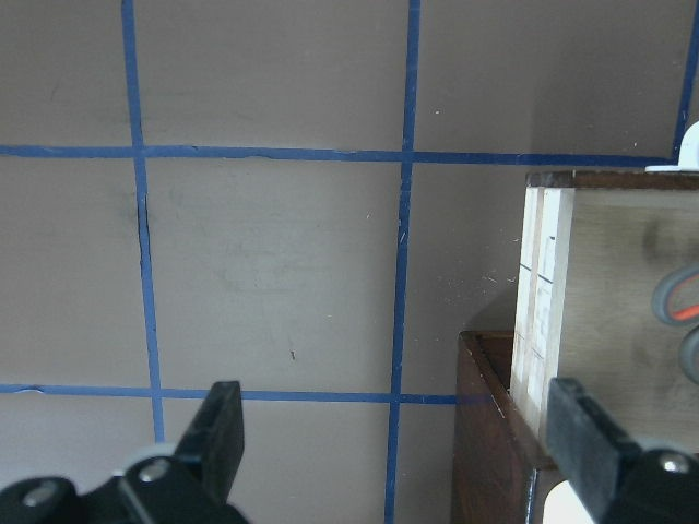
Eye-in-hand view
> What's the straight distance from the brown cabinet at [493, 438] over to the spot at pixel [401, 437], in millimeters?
169mm
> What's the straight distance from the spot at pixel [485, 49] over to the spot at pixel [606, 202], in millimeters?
180mm
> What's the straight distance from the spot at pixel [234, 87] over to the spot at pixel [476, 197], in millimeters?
233mm
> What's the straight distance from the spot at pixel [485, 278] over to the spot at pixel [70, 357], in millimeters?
409mm
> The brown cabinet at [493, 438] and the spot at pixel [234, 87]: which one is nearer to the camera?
the brown cabinet at [493, 438]
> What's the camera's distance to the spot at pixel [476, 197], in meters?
0.460m
